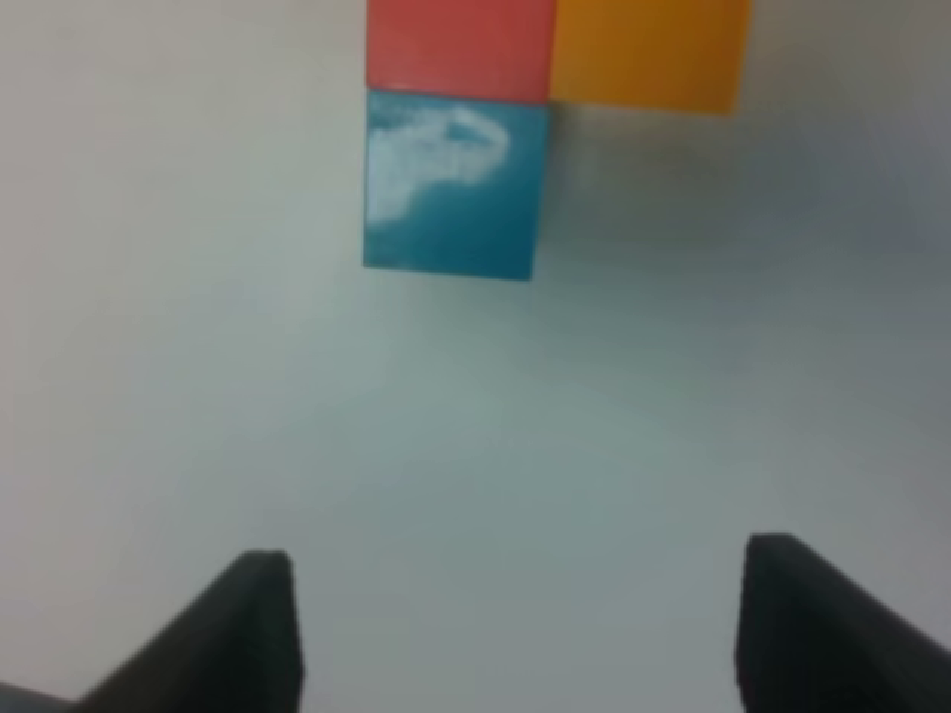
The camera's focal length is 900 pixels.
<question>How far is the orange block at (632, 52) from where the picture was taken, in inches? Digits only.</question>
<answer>7.6</answer>
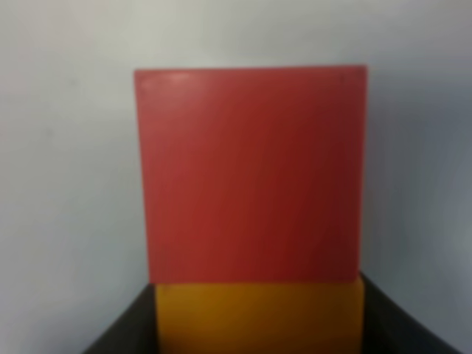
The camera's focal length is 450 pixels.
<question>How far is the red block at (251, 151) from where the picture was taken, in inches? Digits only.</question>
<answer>3.3</answer>
